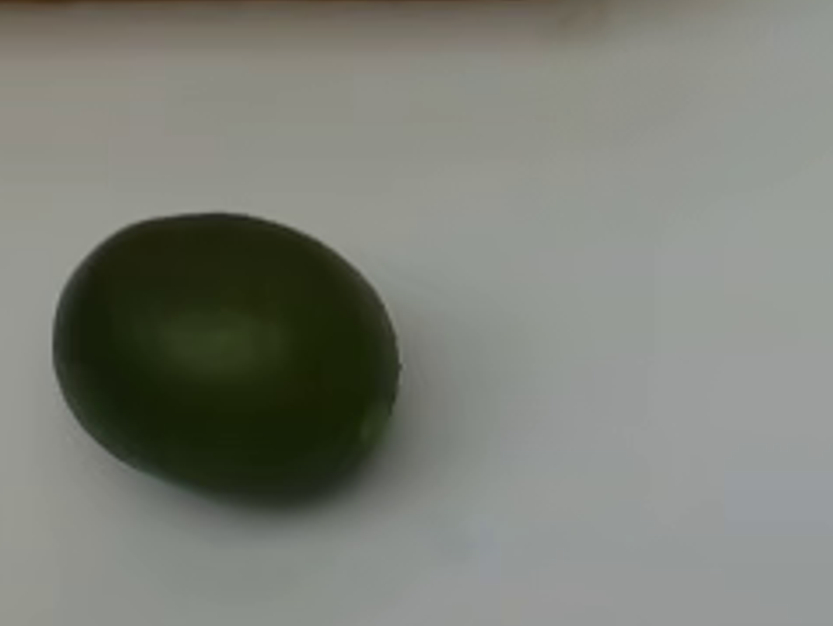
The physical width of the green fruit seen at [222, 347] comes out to 7.1 centimetres.
